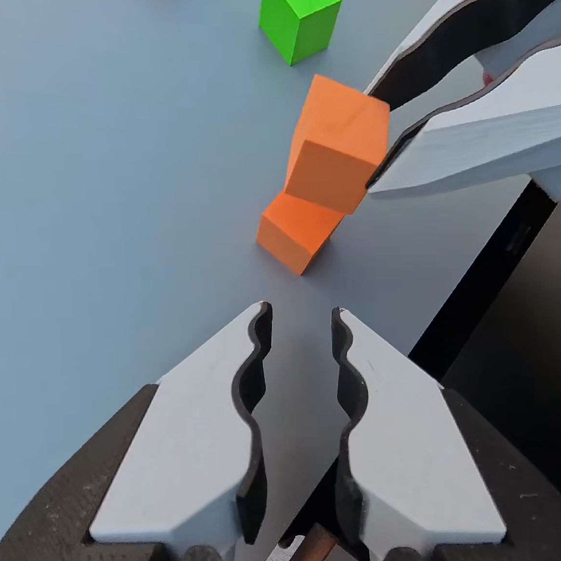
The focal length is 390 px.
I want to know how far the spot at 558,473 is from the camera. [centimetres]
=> 17.0 centimetres
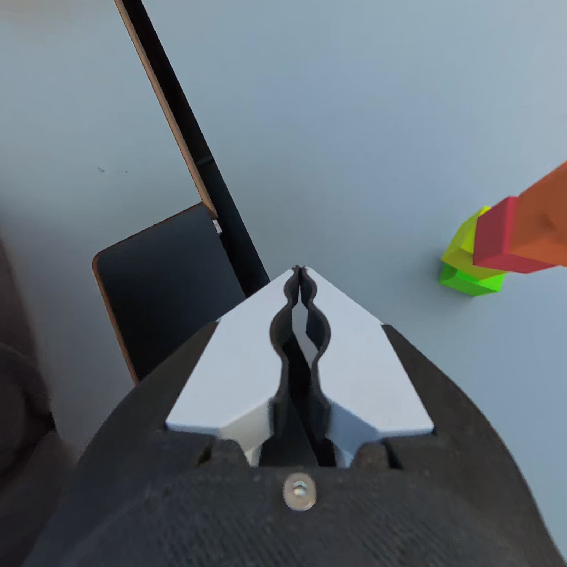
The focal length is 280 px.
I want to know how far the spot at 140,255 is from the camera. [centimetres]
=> 21.9 centimetres
